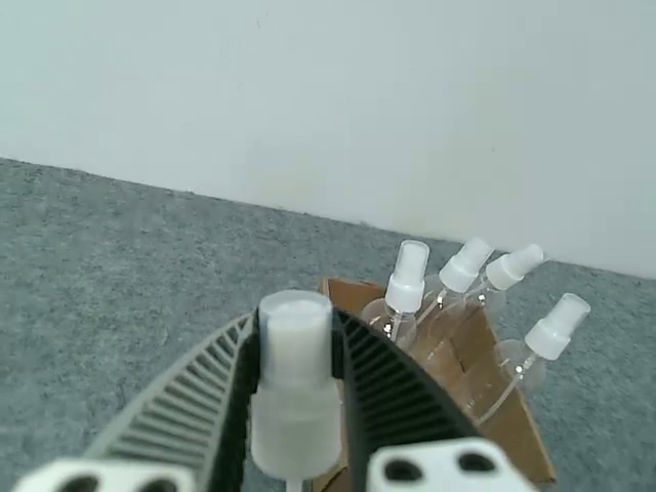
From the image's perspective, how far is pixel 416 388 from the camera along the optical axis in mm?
93

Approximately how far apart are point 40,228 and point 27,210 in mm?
23

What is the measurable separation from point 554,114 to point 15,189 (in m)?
0.49

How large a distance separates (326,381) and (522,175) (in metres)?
0.45

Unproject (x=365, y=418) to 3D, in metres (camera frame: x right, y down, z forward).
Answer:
(0.007, 0.031, 0.086)

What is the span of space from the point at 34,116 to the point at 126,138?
0.259ft

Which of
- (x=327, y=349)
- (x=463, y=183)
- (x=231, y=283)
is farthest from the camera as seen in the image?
(x=463, y=183)

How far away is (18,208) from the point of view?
1.202 feet

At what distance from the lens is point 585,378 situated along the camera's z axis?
410mm

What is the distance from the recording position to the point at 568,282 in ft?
1.68

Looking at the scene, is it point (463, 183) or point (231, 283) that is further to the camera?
point (463, 183)

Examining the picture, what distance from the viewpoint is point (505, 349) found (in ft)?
1.07

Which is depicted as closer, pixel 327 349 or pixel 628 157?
pixel 327 349

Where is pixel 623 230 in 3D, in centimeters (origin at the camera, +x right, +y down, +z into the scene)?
(36.1, -2.4, 56.4)

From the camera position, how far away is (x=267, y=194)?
1.611 ft

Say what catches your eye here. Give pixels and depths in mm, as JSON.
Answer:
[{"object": "pale wall", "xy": [328, 92], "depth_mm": 433}, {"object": "cardboard box", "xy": [513, 420], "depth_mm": 313}]

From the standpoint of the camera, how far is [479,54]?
0.42m

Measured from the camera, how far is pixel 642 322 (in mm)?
491
